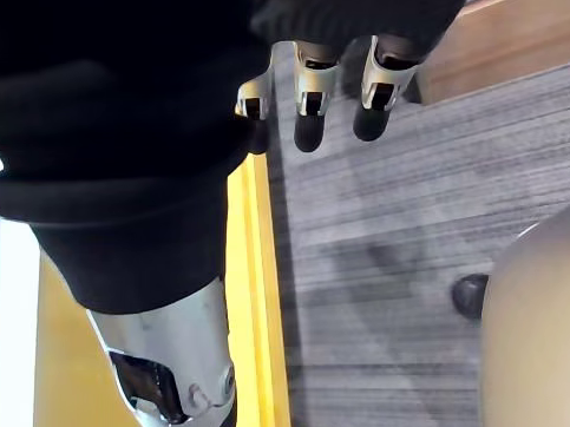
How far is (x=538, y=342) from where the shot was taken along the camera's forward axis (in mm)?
122

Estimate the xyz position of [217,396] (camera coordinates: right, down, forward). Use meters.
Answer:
(-0.014, 0.039, 0.073)

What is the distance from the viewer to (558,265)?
0.126 m

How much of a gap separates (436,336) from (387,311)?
0.077 metres

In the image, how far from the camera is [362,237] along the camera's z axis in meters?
0.634

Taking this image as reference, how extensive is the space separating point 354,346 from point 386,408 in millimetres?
103

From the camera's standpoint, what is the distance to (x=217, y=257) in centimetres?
6.7

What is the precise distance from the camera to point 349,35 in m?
0.075

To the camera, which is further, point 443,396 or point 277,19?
point 443,396

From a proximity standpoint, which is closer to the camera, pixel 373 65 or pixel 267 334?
pixel 373 65

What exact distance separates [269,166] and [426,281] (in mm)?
359

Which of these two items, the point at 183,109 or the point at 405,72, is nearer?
the point at 183,109

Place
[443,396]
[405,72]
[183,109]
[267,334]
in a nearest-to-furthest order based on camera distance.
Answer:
[183,109] < [405,72] < [267,334] < [443,396]

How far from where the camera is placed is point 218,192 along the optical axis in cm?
6.2

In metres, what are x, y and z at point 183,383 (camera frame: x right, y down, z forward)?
(-0.020, 0.034, 0.069)

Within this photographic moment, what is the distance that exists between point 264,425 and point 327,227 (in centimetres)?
34.9

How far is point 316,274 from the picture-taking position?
651 millimetres

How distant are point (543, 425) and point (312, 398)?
0.558 metres

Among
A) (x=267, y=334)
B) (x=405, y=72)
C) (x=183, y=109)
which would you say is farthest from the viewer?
(x=267, y=334)

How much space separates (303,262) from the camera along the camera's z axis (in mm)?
662

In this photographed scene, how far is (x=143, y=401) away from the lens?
6.9cm

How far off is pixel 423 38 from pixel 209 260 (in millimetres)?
71

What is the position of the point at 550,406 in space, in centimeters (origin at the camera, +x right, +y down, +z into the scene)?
(8.2, 6.0, 11.4)
